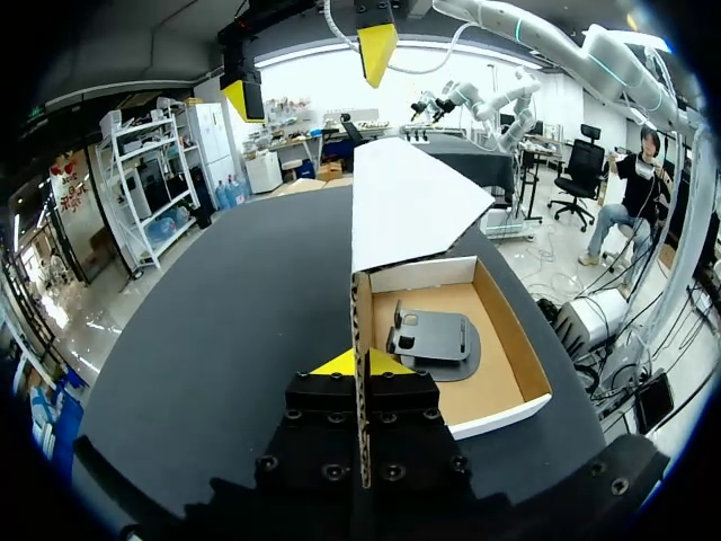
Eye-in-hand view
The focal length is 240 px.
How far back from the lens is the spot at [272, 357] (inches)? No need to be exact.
9 in
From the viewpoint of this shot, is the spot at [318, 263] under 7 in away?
no
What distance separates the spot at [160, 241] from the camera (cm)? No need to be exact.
230 cm
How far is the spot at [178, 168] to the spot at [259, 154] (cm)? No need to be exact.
142 cm
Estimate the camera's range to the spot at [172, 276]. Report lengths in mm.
401 mm
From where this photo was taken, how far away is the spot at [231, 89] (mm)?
111 mm
